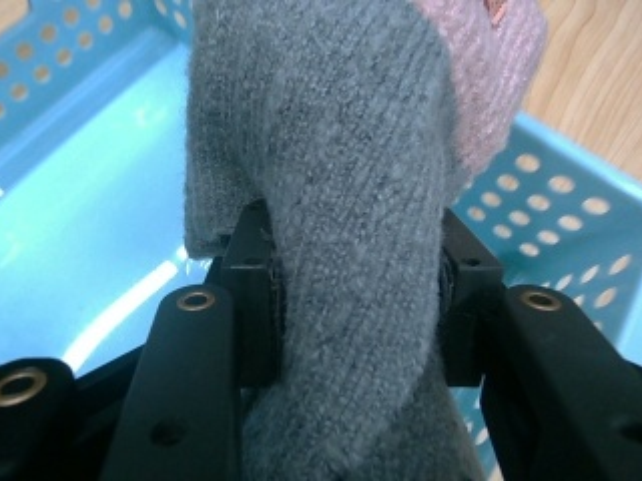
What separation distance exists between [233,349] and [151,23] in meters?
0.259

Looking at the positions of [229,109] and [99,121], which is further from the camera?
[99,121]

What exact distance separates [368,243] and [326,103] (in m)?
0.028

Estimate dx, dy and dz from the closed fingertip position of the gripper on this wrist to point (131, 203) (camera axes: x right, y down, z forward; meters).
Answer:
(-0.103, -0.015, 0.120)

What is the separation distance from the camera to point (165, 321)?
6.9 cm

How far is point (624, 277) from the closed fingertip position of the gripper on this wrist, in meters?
0.116

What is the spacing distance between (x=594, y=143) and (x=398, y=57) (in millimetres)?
239

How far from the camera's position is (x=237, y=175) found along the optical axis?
0.103m

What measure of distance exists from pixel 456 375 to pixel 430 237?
2.8 cm

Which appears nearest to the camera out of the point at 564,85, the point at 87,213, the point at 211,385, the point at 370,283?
the point at 211,385

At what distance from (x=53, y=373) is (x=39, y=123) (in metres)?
0.227

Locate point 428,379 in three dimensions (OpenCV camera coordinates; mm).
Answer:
(19, 25, 78)

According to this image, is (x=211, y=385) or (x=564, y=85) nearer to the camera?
(x=211, y=385)

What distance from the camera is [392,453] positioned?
2.93 inches

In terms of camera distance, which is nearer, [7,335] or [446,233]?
[446,233]

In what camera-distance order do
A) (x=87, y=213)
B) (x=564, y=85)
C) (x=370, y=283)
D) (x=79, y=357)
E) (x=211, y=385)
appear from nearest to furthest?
1. (x=211, y=385)
2. (x=370, y=283)
3. (x=79, y=357)
4. (x=87, y=213)
5. (x=564, y=85)

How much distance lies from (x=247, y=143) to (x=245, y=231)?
19 mm

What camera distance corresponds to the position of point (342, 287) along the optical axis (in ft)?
0.254

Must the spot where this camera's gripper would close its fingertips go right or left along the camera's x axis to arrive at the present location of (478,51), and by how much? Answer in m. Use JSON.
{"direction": "right", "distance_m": 0.030}

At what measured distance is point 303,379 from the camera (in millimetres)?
77

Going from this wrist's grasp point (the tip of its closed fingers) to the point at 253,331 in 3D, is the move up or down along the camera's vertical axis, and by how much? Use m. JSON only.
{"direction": "down", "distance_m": 0.021}

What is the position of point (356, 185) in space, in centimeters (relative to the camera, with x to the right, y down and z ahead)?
(0.6, -1.0, 8.0)

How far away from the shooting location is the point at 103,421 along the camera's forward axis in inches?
2.47

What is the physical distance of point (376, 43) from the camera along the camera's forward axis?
0.083m

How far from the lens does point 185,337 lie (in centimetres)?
6.5

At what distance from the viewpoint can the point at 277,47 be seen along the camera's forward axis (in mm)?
86

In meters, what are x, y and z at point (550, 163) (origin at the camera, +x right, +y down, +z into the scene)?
(0.087, -0.029, 0.166)
